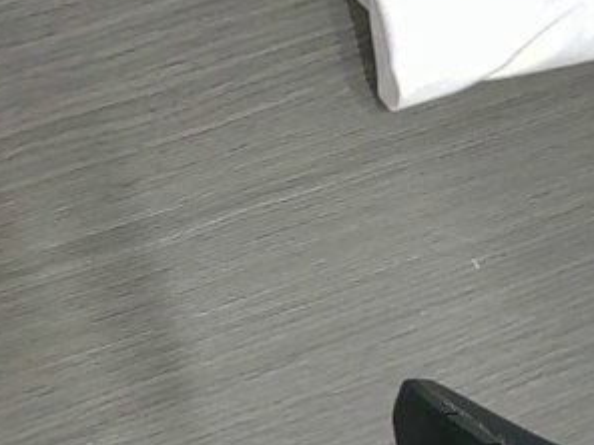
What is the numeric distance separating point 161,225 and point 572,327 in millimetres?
180

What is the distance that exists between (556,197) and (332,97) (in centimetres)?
10.6

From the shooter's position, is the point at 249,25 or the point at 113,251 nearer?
the point at 113,251

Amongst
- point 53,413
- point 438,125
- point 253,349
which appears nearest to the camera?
point 53,413

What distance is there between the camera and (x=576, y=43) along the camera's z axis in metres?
0.335

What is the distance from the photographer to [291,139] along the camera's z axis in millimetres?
321

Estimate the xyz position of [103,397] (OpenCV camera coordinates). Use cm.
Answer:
(-7.4, 6.7, 29.1)

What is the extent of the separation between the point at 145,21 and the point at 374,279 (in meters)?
0.137

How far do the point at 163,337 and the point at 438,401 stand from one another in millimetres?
185

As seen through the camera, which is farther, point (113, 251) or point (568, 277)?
point (568, 277)

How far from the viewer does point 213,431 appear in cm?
30.2

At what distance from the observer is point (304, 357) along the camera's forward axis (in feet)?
1.033

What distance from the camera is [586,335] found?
35.1 cm

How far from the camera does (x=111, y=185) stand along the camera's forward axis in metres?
0.299

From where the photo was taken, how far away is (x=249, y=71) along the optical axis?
319mm

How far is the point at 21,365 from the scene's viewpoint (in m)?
0.283

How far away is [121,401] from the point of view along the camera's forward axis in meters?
0.293

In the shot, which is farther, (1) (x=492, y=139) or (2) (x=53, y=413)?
(1) (x=492, y=139)

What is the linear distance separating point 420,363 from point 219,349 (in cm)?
8.4

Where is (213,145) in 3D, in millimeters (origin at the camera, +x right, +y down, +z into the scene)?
(-33, -30, 312)

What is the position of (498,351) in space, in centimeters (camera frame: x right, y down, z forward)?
(8.3, 5.4, 33.9)

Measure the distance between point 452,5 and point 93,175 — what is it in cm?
15.1

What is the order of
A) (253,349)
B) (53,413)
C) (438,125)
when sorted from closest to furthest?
(53,413) < (253,349) < (438,125)
